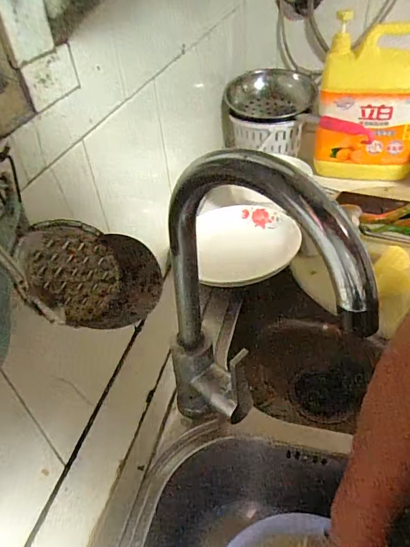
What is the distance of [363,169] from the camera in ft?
2.546

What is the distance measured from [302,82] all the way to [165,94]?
281 millimetres

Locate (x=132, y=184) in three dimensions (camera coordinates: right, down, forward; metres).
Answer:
(-0.122, -0.151, 0.690)

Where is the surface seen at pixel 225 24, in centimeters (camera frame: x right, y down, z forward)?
(5.1, -63.4, 104.1)

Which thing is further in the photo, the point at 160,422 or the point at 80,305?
the point at 160,422

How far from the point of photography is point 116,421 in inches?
24.16

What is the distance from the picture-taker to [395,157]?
2.450 feet

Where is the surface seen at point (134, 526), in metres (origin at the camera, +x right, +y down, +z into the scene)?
(-0.069, 0.247, 0.400)

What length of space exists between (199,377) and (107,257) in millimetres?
156

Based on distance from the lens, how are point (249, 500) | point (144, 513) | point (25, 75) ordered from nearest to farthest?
1. point (25, 75)
2. point (144, 513)
3. point (249, 500)

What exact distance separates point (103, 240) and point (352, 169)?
0.583m

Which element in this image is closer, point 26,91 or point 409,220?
point 26,91

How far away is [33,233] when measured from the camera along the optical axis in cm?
33.1

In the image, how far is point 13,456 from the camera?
38.4cm

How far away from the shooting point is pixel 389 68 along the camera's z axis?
0.688 metres

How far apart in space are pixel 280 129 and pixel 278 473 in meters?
0.592

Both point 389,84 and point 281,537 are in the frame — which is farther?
point 389,84

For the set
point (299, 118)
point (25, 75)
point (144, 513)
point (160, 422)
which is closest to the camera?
point (25, 75)

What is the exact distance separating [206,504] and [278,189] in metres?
0.474

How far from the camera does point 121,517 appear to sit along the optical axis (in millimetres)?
401

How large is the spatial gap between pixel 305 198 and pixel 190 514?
477mm

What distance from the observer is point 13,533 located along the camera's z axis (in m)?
0.372

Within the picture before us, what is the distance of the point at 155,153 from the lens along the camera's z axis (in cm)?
75.4
